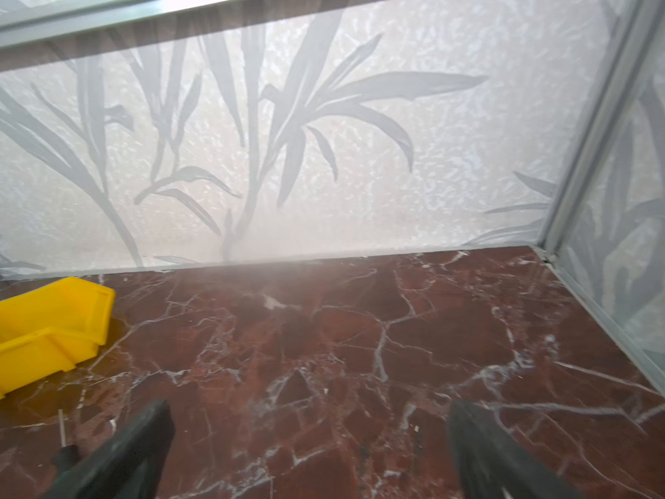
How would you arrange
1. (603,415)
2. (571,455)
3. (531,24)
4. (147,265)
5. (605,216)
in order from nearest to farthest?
(571,455)
(603,415)
(531,24)
(605,216)
(147,265)

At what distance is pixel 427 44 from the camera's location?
401mm

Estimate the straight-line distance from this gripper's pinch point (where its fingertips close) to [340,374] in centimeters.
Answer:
28.0

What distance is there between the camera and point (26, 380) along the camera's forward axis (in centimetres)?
36.5

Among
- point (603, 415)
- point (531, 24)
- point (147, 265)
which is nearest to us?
point (603, 415)

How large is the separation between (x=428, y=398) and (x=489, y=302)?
0.583ft

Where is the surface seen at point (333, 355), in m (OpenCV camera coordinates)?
(0.000, 0.134, 0.377)

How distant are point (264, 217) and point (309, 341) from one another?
0.828 feet

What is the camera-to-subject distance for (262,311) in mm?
448

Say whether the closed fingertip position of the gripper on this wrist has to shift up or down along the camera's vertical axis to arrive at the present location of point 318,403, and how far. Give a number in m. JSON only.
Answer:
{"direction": "down", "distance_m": 0.119}

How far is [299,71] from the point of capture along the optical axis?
41.4 centimetres

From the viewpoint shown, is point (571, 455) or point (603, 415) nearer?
point (571, 455)

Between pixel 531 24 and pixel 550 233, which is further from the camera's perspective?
pixel 550 233

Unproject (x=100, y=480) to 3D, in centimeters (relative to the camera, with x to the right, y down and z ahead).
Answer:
(-5.3, 4.9, 5.9)

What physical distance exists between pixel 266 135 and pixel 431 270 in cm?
35.0

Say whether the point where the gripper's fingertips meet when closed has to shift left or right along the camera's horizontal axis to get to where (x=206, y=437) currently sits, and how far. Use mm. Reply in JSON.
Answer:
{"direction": "left", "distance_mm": 134}

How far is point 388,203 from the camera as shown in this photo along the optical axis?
0.527 m

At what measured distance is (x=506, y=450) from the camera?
7.3 cm

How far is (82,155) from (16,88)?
11.9cm

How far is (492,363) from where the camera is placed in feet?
1.167

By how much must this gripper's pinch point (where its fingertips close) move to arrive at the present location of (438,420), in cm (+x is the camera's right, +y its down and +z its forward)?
(12.1, 12.0, 21.6)

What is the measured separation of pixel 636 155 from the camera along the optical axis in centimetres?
40.7

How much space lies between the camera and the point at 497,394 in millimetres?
327

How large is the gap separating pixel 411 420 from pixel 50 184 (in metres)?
0.723

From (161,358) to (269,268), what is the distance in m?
0.222

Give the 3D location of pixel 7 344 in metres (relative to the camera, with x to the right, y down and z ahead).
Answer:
(-0.431, 0.118, 0.332)

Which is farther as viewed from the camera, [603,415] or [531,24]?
[531,24]
